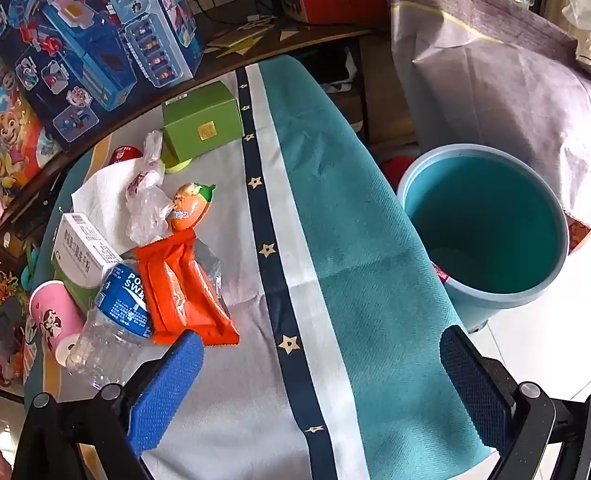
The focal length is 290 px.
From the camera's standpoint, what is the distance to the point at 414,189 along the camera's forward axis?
0.360 m

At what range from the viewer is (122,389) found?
0.068 meters

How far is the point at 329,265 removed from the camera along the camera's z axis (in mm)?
240

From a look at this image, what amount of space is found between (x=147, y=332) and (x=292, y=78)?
17.17 inches

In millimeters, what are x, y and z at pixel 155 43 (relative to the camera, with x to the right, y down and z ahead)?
(-289, -390, 426)

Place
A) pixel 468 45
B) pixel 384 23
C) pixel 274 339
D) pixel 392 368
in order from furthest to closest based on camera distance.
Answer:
1. pixel 384 23
2. pixel 468 45
3. pixel 274 339
4. pixel 392 368

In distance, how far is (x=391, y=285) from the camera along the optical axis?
8.56 inches

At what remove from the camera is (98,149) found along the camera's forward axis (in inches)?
20.30

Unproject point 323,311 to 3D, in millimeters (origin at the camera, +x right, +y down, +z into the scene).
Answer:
(22, 56, 221)

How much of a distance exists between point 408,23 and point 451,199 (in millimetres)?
356

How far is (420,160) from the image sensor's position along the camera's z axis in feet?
1.127

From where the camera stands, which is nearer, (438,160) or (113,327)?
(113,327)

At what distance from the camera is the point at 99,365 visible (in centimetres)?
19.3

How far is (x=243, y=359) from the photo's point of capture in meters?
0.214

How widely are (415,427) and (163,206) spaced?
307 millimetres

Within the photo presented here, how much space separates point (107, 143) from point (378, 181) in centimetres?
57.4

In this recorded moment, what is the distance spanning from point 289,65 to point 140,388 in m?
0.551

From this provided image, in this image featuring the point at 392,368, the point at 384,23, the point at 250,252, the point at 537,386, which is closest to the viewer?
the point at 537,386

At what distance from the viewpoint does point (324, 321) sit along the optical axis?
0.708ft

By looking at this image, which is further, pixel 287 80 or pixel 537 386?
pixel 287 80

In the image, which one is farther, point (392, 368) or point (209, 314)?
point (209, 314)

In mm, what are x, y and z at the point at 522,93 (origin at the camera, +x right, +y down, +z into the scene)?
(362, -248, 316)

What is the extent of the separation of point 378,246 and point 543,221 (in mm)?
269
